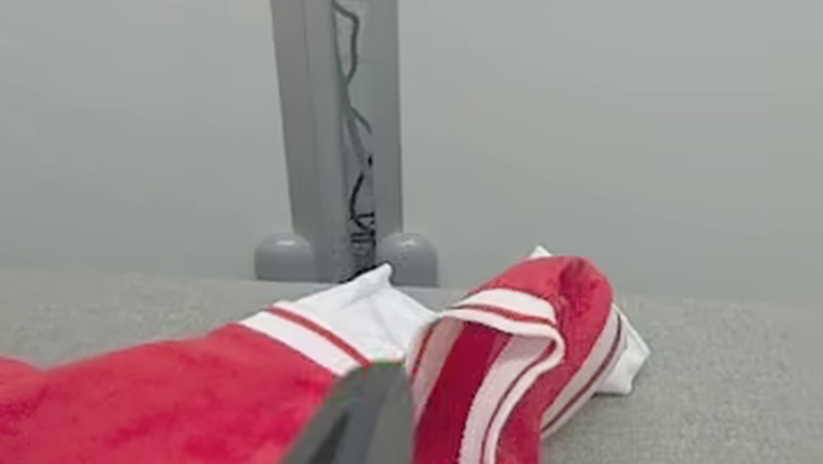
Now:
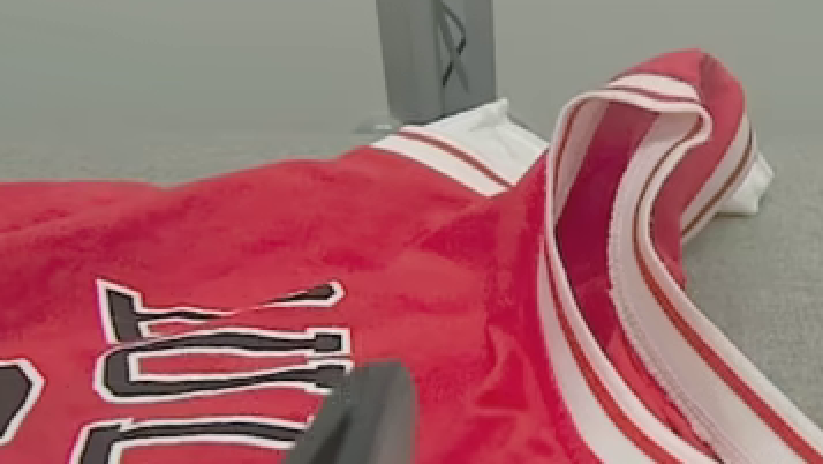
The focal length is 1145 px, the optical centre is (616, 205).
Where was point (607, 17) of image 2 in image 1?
[514, 141]
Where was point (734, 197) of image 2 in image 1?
[607, 378]
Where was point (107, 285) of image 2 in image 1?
out of view
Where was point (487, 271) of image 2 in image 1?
out of view
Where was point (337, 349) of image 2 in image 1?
out of view
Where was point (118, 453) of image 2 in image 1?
out of view
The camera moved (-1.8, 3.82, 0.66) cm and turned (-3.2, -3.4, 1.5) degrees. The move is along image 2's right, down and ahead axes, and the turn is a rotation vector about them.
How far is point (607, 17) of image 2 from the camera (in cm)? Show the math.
Same point in image 1: (514, 141)
Lens distortion: small
Corrected for the turn = (514, 141) rotated by (3.2, 3.4, -1.5) degrees = (579, 79)
Shift in y = 79 − 17 = 62 px
Pixels from centre = 79 − 205 = -126 px
Depth = (focal length × move down − pixels from centre × move ahead) ÷ shift = (1145 × 3.82 − (-126) × 0.66) ÷ 62 = (4373.9 − (-83.16)) ÷ 62 = 4457.06 ÷ 62 = 71.9 cm
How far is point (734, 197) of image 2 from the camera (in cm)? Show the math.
Same point in image 1: (607, 378)
Lens distortion: small
Corrected for the turn = (607, 378) rotated by (3.2, 3.4, -1.5) degrees = (679, 313)
Shift in y = 313 − 197 = 116 px
Pixels from centre = 313 − 205 = 108 px
Depth = (focal length × move down − pixels from centre × move ahead) ÷ shift = (1145 × 3.82 − 108 × 0.66) ÷ 116 = (4373.9 − 71.28) ÷ 116 = 4302.62 ÷ 116 = 37.1 cm
